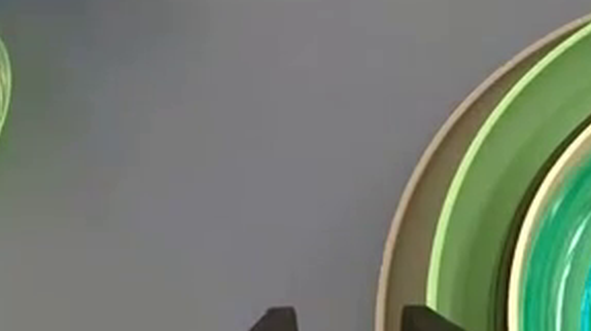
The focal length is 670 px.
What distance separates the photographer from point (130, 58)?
1.118 feet

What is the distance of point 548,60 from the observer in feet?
0.79

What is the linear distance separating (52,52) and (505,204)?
9.79 inches

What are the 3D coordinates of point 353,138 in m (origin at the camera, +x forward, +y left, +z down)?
(0.285, -0.024, -0.011)

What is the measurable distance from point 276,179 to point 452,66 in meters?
0.09

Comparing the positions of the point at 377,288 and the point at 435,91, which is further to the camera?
the point at 435,91

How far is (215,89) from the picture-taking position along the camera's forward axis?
31.7 centimetres

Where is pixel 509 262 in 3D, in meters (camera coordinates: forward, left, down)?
(0.208, -0.066, 0.030)

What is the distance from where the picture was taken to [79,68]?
345mm

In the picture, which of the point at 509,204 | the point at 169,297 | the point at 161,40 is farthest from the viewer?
the point at 161,40

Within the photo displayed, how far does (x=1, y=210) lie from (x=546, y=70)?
0.24m

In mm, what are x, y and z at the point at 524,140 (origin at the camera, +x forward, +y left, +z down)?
(233, -78, -8)

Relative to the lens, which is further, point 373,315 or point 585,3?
point 585,3

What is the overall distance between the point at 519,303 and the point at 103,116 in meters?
0.21

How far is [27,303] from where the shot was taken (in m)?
0.27

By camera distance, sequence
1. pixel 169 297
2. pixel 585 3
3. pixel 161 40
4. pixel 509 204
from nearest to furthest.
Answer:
pixel 509 204, pixel 169 297, pixel 585 3, pixel 161 40

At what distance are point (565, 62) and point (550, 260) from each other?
0.07 metres

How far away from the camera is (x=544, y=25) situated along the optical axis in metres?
0.30

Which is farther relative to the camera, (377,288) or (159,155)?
(159,155)

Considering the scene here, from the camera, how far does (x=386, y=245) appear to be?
24.4 cm

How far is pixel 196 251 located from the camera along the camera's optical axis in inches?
10.67

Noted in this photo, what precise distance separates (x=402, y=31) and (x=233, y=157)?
95 mm

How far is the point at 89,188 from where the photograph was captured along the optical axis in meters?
0.30
